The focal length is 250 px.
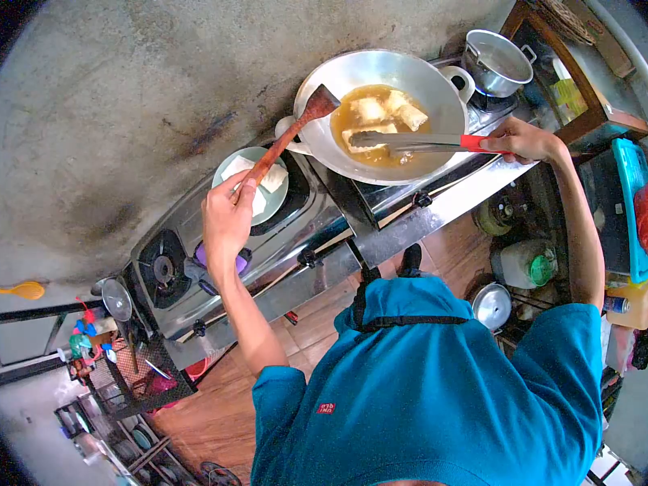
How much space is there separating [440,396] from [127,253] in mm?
1020

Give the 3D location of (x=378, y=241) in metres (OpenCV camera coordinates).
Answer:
(0.156, -0.006, 0.701)

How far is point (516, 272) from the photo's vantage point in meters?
1.049

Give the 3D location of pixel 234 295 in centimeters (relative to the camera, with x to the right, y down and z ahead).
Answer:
(-11.9, 6.9, 30.9)

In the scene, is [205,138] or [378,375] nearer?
[378,375]

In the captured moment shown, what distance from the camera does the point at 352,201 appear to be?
0.664 meters

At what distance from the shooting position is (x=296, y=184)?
24.10 inches

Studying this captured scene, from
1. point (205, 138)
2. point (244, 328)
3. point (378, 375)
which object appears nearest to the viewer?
point (378, 375)

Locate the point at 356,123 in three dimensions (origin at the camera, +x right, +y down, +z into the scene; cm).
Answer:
(7.5, -29.2, 55.4)

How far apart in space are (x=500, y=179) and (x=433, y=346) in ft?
2.140

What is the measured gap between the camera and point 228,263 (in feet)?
0.966

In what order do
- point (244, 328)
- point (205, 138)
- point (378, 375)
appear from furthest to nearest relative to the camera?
point (205, 138) > point (244, 328) > point (378, 375)

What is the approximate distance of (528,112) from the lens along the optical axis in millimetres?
537

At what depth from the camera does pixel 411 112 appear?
52.3 centimetres

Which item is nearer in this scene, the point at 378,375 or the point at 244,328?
the point at 378,375

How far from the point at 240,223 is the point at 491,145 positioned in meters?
0.369

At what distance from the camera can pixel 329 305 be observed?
4.715 feet

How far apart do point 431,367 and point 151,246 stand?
84.0 cm

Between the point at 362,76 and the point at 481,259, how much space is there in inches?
50.72

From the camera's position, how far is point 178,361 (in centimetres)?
79.1

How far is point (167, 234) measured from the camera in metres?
0.675

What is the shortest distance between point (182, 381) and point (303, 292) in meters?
0.674
